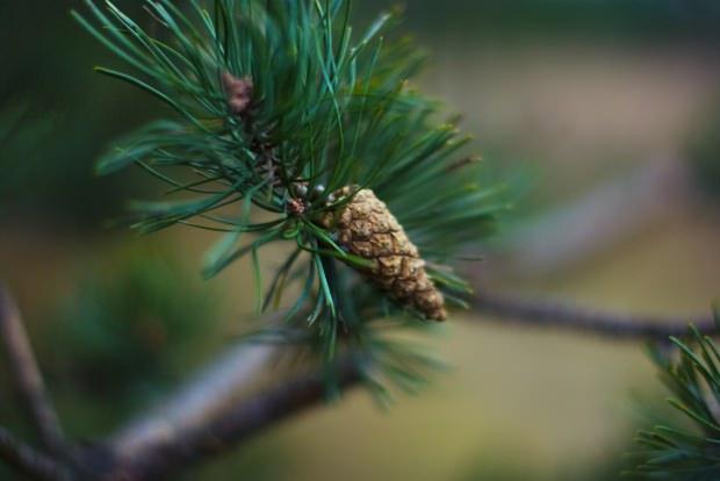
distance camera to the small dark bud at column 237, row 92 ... 30.5 cm
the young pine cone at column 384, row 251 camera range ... 30.7 cm
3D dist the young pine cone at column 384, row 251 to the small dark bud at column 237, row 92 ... 5.6 cm
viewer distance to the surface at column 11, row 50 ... 38.9 cm
